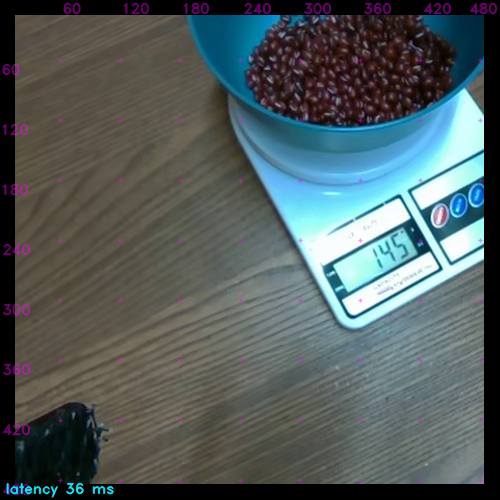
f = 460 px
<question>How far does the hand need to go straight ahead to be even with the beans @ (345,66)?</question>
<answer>228 millimeters</answer>
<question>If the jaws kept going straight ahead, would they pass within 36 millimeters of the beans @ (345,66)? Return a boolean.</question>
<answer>False</answer>
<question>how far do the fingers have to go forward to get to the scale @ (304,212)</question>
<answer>211 millimeters</answer>
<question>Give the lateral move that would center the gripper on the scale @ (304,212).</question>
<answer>Left by 9 millimeters</answer>
